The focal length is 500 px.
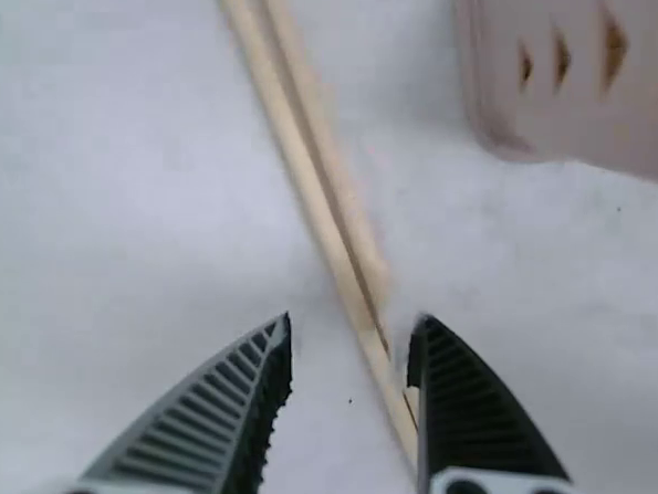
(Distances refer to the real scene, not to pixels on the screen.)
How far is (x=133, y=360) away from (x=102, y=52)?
0.09 metres

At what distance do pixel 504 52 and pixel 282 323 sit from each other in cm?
8.4

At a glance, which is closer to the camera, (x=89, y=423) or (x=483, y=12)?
(x=483, y=12)

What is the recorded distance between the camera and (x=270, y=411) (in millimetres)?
106

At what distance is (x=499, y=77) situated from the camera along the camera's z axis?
0.401 feet

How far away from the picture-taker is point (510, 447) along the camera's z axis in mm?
84

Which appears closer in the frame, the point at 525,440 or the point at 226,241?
the point at 525,440

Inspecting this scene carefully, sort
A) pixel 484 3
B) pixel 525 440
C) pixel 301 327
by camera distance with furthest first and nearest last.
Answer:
pixel 301 327 → pixel 484 3 → pixel 525 440

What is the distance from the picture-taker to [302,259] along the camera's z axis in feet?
0.47

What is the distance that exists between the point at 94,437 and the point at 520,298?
0.14 metres

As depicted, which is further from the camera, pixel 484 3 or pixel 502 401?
pixel 484 3

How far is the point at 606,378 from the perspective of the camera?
0.15 meters

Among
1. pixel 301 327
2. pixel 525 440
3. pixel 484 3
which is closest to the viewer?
pixel 525 440

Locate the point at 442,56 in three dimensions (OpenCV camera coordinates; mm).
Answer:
(29, -49, 130)

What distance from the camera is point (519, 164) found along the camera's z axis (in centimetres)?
13.7

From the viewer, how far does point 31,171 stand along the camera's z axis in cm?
13.7

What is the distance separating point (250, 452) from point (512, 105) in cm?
9.6

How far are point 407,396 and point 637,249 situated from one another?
0.08 metres

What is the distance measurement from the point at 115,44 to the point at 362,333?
0.338ft

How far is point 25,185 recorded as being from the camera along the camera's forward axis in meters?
0.14

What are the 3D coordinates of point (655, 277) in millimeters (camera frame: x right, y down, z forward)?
(93, 9, 144)

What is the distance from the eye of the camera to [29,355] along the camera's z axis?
15.1 cm

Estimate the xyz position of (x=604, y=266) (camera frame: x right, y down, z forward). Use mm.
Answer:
(78, 6, 143)
